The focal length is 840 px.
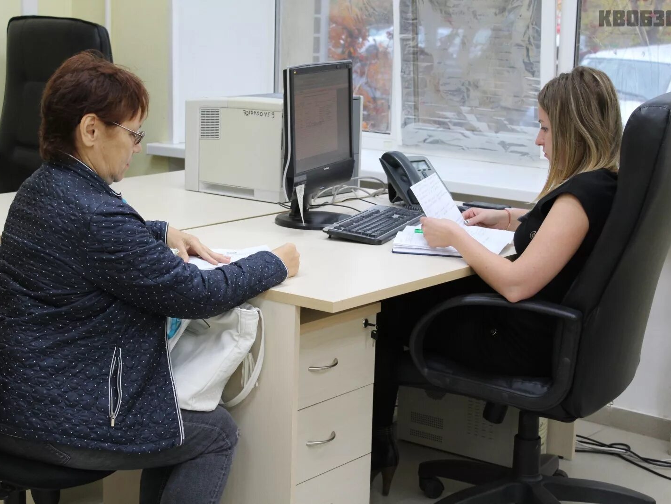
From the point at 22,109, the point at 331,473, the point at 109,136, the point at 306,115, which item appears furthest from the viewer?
the point at 22,109

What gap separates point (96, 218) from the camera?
54.9 inches

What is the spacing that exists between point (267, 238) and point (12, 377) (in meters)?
0.88

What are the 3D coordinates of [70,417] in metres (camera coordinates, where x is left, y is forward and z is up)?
(0.45, 1.41, -0.28)

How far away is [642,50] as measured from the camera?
2950mm

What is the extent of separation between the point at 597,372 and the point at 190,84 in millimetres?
2498

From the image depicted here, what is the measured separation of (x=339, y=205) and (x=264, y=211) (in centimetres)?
26

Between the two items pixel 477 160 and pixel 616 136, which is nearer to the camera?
pixel 616 136

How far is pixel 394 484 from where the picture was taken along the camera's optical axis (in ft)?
8.02

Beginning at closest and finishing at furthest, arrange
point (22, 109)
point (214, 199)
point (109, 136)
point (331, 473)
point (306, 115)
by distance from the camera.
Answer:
point (109, 136), point (331, 473), point (306, 115), point (214, 199), point (22, 109)

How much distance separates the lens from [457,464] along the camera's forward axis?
232cm

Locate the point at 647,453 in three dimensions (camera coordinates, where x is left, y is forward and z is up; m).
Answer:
(-1.00, 2.70, -0.65)

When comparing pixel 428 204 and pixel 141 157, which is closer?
pixel 428 204

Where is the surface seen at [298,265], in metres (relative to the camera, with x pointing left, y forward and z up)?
(0.08, 1.76, -0.03)

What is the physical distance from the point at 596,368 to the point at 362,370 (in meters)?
0.50

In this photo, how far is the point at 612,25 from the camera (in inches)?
118

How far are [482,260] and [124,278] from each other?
0.81m

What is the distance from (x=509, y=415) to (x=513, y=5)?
1.63 metres

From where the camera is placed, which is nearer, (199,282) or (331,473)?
(199,282)

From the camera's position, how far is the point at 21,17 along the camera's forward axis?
3298 millimetres

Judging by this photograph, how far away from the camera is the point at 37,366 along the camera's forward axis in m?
1.41

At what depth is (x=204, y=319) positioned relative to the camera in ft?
5.33

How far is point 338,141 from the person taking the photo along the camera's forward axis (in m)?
2.39
